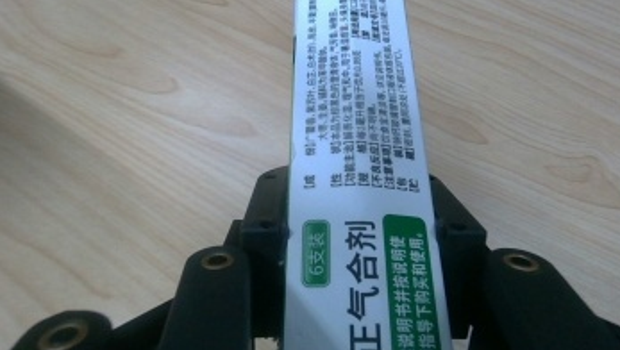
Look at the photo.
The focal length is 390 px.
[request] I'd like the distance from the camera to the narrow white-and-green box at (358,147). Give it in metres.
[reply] It's roughly 0.064 metres from the lens.
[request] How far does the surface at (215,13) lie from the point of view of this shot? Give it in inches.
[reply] The depth is 8.8 inches.
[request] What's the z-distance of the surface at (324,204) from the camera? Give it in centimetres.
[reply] Roughly 6.0 centimetres.
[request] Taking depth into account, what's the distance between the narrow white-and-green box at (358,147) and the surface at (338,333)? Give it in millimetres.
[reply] They're about 29 millimetres apart.
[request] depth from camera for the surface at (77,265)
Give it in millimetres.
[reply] About 157 millimetres from the camera.
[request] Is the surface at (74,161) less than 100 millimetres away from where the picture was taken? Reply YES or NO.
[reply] NO
